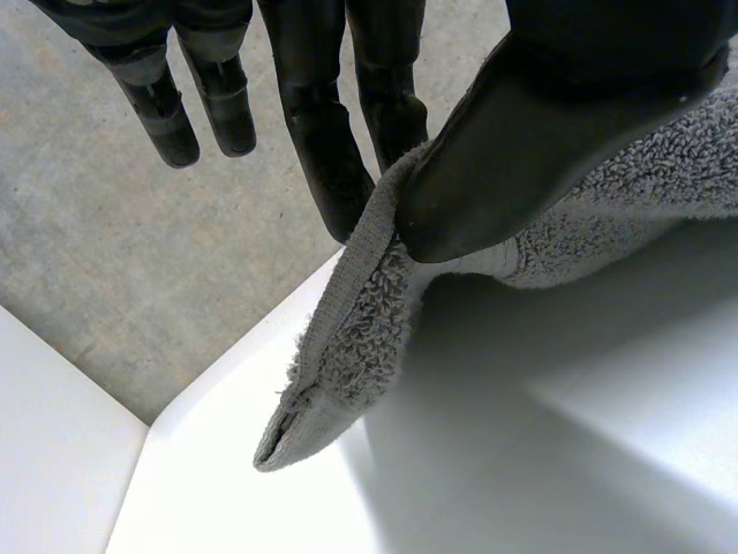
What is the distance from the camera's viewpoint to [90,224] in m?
0.613

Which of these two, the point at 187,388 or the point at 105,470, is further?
the point at 187,388

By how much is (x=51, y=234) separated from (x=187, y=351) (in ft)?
0.786

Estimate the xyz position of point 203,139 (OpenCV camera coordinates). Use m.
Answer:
(-0.235, -0.200, 0.635)

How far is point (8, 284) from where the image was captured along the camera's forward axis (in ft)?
1.959

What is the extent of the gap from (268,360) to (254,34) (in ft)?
1.499

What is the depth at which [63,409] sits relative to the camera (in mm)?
533

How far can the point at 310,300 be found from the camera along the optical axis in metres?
0.603

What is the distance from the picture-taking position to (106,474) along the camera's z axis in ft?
1.647

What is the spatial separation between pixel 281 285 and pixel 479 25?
525mm

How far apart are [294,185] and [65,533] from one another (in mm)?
493

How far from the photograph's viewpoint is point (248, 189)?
666 mm

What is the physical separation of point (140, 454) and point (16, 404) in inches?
6.31

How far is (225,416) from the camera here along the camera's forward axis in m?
0.474

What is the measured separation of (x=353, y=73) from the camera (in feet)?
2.237

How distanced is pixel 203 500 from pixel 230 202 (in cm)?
42.3

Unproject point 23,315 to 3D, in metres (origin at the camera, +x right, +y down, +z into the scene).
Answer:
(-0.469, 0.047, 0.608)

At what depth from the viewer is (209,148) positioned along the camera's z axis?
64.0 centimetres

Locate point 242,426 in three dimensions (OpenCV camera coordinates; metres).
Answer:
(-0.120, 0.137, 0.424)

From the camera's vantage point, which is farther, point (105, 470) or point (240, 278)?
point (240, 278)
